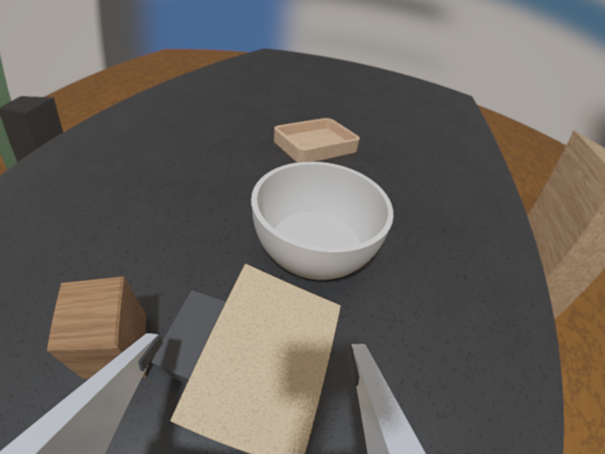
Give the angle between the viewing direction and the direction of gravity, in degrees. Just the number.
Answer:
47
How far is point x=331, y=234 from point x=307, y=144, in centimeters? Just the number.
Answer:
16.6
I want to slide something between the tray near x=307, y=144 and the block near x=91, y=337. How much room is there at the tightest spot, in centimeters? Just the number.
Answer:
24.2
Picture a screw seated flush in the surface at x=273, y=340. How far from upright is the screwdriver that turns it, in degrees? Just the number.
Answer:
16
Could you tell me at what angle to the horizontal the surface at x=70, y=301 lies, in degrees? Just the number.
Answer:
0
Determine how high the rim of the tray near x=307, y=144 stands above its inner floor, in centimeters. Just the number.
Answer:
1.5
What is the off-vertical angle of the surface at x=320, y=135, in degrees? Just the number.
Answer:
90
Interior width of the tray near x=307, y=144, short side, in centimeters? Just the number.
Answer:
6.6
